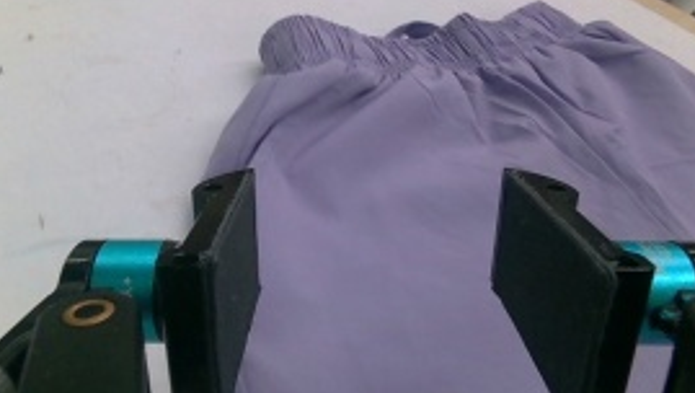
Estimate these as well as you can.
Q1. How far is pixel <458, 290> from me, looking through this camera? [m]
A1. 0.207

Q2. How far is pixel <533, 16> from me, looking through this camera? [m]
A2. 0.383

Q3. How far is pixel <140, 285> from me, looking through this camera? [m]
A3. 0.079

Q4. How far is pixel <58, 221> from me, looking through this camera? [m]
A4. 0.191

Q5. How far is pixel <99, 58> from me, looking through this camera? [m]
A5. 0.272

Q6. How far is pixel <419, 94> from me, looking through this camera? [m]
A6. 0.287

